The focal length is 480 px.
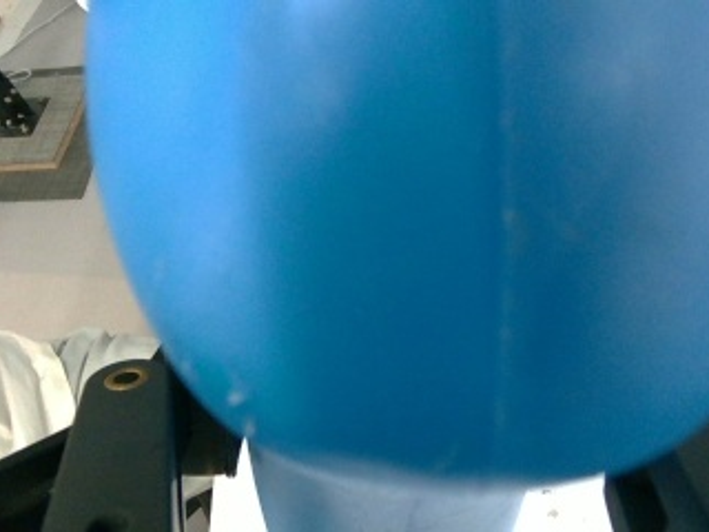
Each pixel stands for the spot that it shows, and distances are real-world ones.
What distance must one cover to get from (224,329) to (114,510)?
0.023 m

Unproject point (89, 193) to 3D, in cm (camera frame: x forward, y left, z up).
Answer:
(126.7, 72.3, 19.6)

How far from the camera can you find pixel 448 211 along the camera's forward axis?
4.7 cm

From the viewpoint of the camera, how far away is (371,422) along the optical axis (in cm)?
5.5

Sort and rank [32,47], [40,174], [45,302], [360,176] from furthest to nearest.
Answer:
[32,47] → [40,174] → [45,302] → [360,176]

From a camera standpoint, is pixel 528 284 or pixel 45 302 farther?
pixel 45 302

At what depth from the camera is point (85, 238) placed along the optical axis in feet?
3.890

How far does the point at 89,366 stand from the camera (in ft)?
1.423

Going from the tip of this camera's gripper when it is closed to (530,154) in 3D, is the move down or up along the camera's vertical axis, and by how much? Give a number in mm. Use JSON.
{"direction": "up", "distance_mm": 17}

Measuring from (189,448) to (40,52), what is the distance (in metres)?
2.024

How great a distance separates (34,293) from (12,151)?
499 mm

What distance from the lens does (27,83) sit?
4.880 feet

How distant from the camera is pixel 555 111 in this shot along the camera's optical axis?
1.80 inches

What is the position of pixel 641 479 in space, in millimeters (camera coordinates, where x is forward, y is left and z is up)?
(66, -38, -29)

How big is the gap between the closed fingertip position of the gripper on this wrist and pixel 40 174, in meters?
1.517

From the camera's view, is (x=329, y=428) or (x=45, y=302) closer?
(x=329, y=428)

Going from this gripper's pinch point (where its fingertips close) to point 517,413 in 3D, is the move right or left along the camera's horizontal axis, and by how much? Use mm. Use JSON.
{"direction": "right", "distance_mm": 16}

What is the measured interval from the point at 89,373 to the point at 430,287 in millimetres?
465

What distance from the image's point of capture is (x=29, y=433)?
1.198 feet

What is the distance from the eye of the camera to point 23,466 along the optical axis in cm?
6.8

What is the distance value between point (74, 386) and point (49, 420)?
3.6 centimetres

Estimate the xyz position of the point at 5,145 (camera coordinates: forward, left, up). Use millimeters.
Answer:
(1334, 1017, 352)

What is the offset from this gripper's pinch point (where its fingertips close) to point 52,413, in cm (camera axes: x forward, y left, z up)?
(28.0, 25.9, -11.9)

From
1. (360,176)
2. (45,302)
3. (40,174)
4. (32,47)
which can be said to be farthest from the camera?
(32,47)

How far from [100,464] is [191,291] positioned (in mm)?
25

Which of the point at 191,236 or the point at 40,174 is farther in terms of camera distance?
the point at 40,174

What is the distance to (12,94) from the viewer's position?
132.1 centimetres
